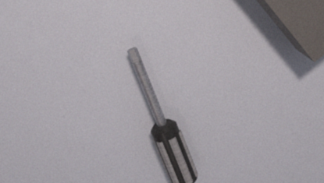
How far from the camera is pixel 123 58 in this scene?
32.0 centimetres

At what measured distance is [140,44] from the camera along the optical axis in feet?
1.039

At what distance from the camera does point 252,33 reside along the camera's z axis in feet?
1.042

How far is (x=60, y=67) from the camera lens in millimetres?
321

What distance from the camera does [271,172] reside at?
360 mm

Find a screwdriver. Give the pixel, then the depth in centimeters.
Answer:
(165, 133), 31.8 centimeters
